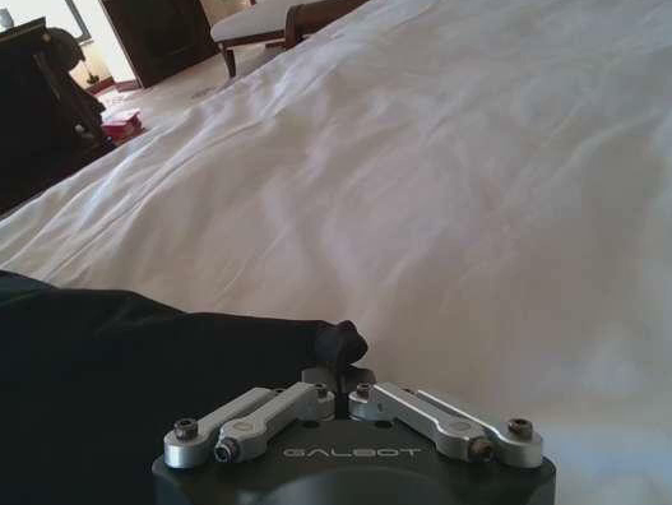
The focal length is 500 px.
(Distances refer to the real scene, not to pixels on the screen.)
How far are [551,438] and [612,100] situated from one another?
277 millimetres

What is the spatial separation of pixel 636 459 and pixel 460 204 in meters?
0.18

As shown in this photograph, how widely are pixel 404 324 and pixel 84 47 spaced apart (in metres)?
5.39

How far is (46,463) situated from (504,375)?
21.8 centimetres

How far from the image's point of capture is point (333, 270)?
12.29 inches

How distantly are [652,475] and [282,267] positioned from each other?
225 millimetres

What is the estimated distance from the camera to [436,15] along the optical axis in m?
0.72

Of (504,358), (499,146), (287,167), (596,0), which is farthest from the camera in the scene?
(596,0)

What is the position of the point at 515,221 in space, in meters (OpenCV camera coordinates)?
(0.104, -0.018, 0.295)

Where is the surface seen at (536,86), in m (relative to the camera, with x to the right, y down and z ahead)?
(0.168, -0.140, 0.430)

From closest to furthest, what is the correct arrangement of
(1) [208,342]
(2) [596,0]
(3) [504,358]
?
(3) [504,358]
(1) [208,342]
(2) [596,0]

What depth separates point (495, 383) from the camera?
0.22 m

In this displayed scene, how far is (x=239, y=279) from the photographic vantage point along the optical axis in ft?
1.10

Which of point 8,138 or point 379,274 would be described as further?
point 8,138

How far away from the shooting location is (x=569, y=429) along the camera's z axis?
19.7 cm

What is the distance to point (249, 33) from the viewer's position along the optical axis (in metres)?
3.46

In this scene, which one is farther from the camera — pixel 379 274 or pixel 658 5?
pixel 658 5

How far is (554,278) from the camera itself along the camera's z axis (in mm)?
256

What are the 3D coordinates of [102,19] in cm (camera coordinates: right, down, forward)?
(-203.7, -203.4, 427.1)

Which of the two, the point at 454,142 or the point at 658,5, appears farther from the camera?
the point at 658,5

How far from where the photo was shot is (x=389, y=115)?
18.79 inches

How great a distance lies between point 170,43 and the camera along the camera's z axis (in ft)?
15.10

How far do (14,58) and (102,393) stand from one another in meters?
3.12
